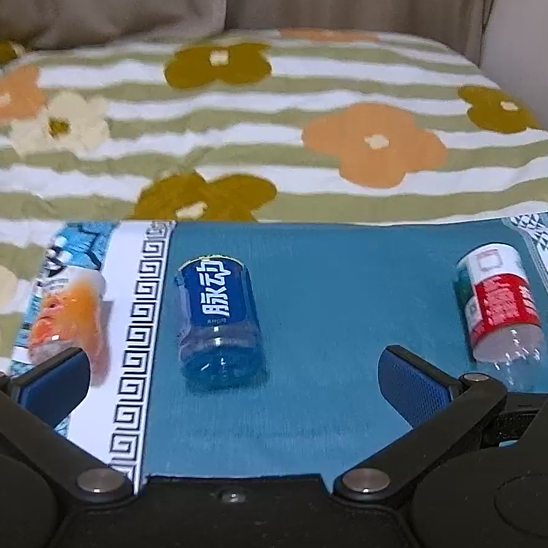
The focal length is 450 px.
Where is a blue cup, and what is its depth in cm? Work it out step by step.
Location: (220, 322)
Edge pixels: (182, 328), (257, 317)
Apparent span = √((257 − 182)² + (328 − 317)²) = 76 px
True span ≈ 5.4 cm
Distance from the camera = focal length × true span ÷ apparent span = 450 × 5.4 ÷ 76 = 32.0 cm
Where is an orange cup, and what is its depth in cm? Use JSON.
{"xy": [71, 316], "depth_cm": 32.3}
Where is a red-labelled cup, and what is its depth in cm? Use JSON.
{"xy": [501, 307], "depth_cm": 30.9}
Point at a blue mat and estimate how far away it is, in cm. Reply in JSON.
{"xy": [333, 301], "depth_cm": 39.1}
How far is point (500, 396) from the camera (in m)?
0.08
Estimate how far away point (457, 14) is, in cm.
123.7
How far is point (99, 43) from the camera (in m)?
1.29
